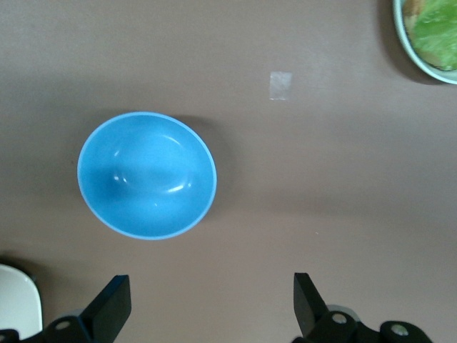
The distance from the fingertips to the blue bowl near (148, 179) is 18.5 cm.
